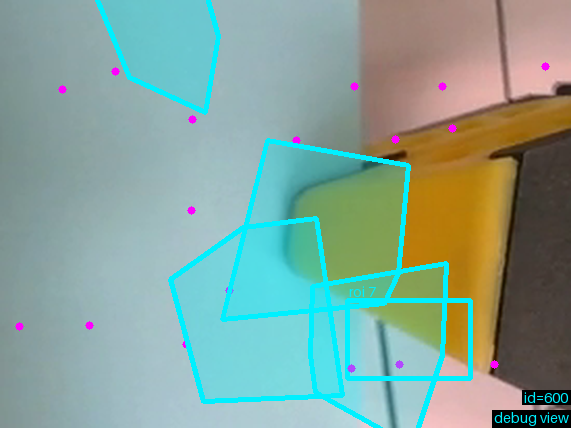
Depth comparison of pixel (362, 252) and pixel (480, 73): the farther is pixel (480, 73).
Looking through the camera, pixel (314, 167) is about 0.16 m away.
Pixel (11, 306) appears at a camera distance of 0.14 m.
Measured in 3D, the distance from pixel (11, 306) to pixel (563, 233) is 0.09 m.
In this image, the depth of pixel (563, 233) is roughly 0.13 m.
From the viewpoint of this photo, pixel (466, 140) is 0.15 m away.
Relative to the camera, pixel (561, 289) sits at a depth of 0.13 m.
